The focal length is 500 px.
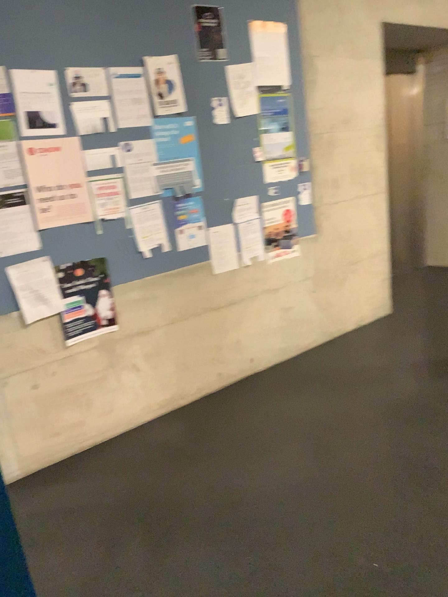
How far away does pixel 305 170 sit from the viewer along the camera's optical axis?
341 cm

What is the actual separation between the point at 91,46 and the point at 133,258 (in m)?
1.08

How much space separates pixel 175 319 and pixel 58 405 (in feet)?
2.66

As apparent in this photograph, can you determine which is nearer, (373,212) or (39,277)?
(39,277)

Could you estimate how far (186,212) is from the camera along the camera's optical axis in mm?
2920

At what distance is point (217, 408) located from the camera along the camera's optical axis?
3016mm

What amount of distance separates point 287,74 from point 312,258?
1245 millimetres

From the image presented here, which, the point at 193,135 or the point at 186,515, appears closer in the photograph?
the point at 186,515

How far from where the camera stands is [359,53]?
3.56 meters

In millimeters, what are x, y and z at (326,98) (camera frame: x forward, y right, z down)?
(3436, 717, -1342)

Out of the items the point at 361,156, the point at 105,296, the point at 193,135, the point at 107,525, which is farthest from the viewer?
the point at 361,156

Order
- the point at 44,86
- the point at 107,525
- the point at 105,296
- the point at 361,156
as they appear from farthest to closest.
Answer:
the point at 361,156
the point at 105,296
the point at 44,86
the point at 107,525

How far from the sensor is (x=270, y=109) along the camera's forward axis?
3168 mm

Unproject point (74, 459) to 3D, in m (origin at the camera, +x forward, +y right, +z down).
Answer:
(2.64, -0.79, 0.89)

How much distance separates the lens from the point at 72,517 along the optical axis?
2184 mm

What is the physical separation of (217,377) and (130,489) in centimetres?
105

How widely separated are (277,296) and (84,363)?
1407mm

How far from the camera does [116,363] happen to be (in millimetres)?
2789

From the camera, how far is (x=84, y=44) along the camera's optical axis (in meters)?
2.43

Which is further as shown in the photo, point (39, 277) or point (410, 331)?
point (410, 331)

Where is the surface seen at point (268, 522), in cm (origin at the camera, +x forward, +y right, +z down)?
(202, 18, 94)

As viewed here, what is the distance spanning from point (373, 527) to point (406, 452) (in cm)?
54

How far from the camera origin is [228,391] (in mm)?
3201
